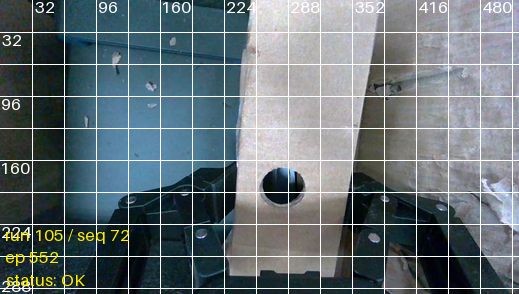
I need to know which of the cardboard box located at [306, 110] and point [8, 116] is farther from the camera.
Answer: Point [8, 116]
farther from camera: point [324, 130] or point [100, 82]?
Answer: Point [100, 82]
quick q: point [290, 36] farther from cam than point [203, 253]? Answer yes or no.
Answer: Yes
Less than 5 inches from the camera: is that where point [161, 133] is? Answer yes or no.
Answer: No
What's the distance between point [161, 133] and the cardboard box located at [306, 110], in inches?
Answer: 7.1 inches
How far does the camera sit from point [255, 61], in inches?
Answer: 4.6 inches
